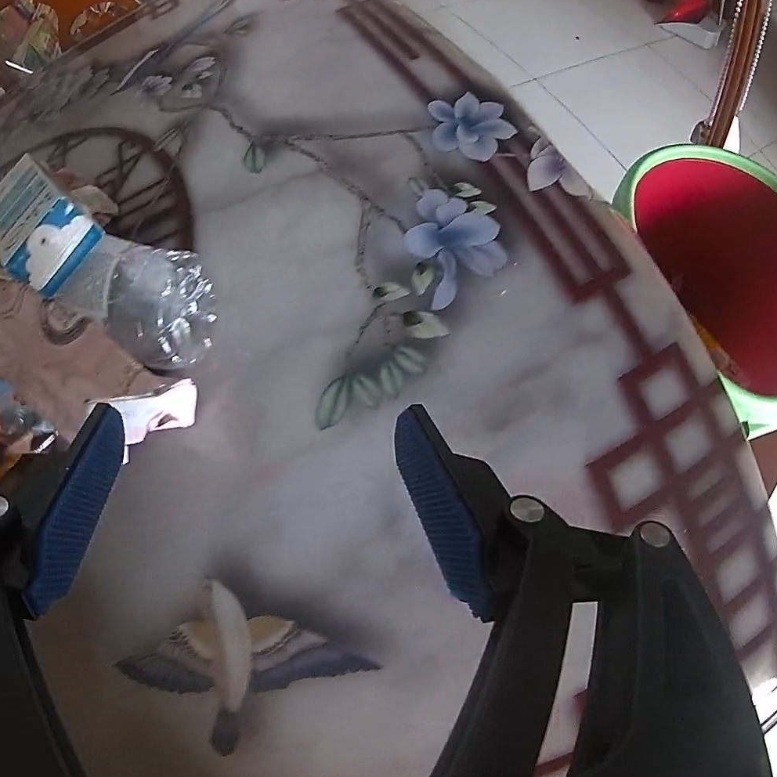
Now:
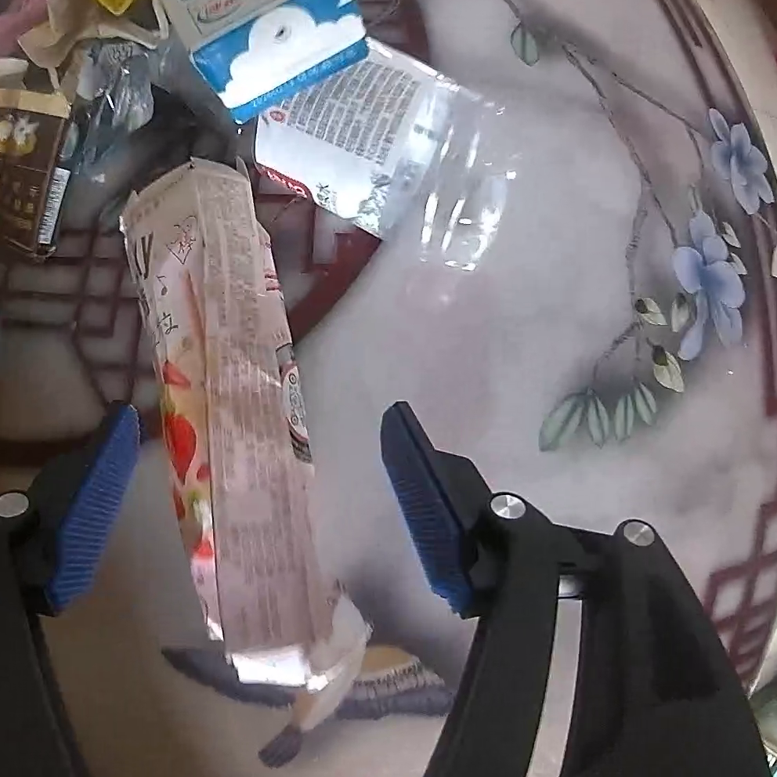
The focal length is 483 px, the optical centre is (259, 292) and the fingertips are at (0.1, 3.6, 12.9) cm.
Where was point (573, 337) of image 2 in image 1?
[323, 343]
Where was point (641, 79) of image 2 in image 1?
[358, 123]
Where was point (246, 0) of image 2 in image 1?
[23, 230]
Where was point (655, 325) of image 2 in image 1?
[398, 298]
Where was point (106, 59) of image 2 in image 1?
out of view
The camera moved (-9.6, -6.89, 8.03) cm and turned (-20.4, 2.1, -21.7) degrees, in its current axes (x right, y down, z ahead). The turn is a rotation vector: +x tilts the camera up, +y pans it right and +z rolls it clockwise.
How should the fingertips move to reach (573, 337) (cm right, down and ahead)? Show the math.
Match in image 1: (323, 343)
Lens distortion: too large to triangulate
Depth ≈ 16.0 cm
Right of the camera ≈ 12.3 cm
Down from the camera ≈ 1.8 cm
From the fingertips = (right, down, depth) − fingertips = (12.3, 1.8, 16.0) − (0.1, 3.6, 12.9) = (12.2, -1.8, 3.1) cm
Would the fingertips close on that exact spot? no
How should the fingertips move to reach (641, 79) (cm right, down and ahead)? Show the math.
Match in image 1: (358, 123)
Lens distortion: too large to triangulate
Depth ≈ 18.2 cm
Right of the camera ≈ 20.9 cm
Down from the camera ≈ -11.7 cm
From the fingertips = (right, down, depth) − fingertips = (20.9, -11.7, 18.2) − (0.1, 3.6, 12.9) = (20.8, -15.3, 5.3) cm
Would the fingertips close on that exact spot? no
